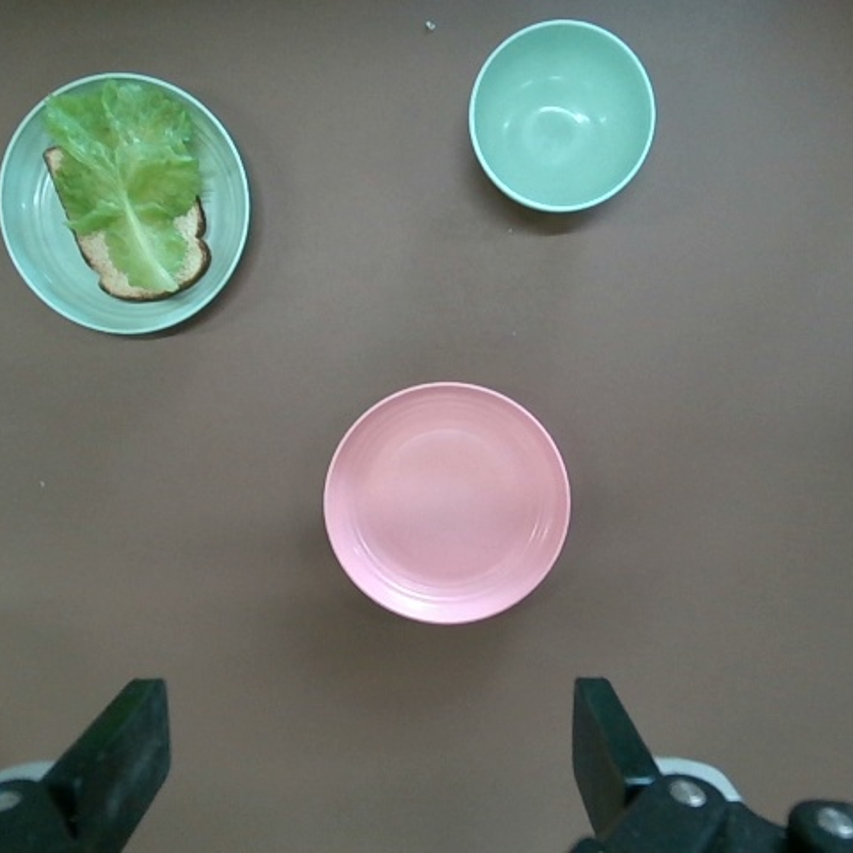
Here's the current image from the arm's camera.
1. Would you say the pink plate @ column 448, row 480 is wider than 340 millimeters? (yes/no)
no
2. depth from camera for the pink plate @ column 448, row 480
~572 millimeters
